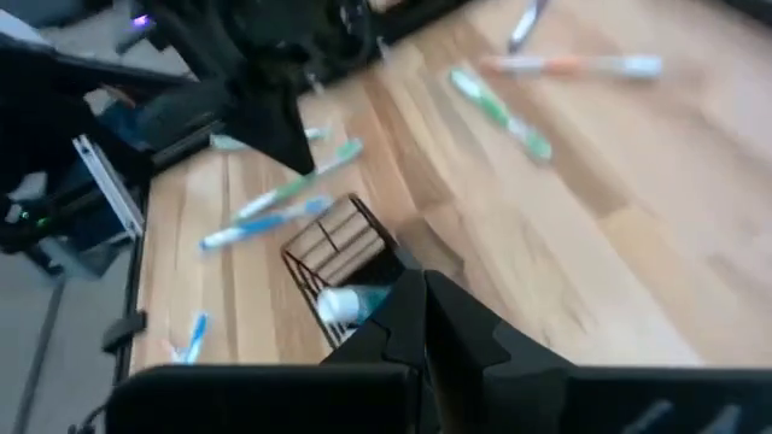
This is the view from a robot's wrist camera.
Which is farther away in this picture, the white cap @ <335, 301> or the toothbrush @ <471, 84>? the toothbrush
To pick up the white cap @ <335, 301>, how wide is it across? 2.8 cm
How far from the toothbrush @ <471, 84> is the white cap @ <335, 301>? 31.3 cm
